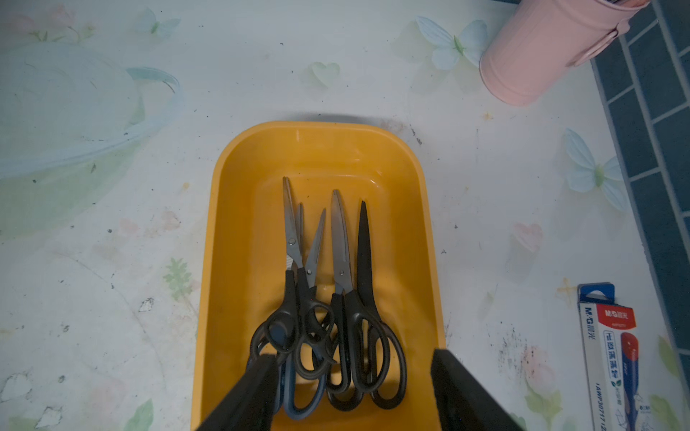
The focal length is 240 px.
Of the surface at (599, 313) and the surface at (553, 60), the surface at (599, 313) is lower.
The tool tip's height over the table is 14.0 cm.
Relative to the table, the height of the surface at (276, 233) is 0.0 cm.
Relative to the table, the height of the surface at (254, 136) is 6.3 cm.
